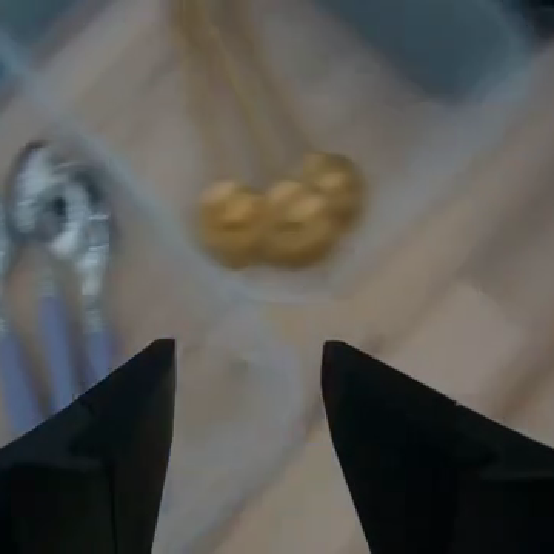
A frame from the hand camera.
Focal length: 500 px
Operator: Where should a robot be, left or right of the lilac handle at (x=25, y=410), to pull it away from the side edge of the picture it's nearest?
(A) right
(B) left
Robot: A
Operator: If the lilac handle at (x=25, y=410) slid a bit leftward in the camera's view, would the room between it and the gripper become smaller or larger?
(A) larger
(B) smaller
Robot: A
